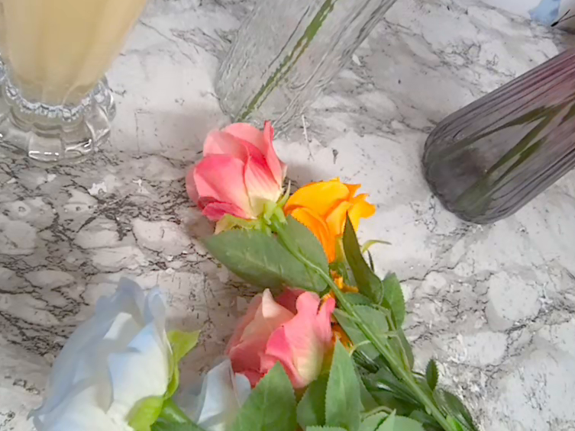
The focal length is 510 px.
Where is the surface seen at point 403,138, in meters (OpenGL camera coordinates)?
(0.107, 0.068, -0.499)

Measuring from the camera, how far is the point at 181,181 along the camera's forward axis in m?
0.36

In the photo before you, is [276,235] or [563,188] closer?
[276,235]

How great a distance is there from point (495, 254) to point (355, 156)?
159 millimetres

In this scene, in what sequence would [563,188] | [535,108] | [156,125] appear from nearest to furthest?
[156,125], [535,108], [563,188]

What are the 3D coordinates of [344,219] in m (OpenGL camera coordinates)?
(0.037, -0.003, -0.356)

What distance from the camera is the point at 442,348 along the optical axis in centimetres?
42.3

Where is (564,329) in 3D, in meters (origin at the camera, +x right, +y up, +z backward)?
(0.253, -0.098, -0.503)

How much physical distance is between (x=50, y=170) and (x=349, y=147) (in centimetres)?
25.1

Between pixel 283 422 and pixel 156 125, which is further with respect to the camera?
pixel 156 125

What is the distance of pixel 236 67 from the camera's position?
14.93 inches

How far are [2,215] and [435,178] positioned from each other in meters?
0.35

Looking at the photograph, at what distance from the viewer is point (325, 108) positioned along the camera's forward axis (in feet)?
1.52

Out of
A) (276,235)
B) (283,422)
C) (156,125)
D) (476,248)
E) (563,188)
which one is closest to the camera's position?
(283,422)

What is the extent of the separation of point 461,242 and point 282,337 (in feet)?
0.87

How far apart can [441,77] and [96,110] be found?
385 mm

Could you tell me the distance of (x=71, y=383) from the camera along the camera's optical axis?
0.646 ft

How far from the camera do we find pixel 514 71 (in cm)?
65.0

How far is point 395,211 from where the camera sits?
0.46 meters

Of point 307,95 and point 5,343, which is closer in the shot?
point 5,343

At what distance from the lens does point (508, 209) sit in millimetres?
468

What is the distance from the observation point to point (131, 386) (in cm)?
20.3

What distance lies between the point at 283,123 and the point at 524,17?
47.8cm
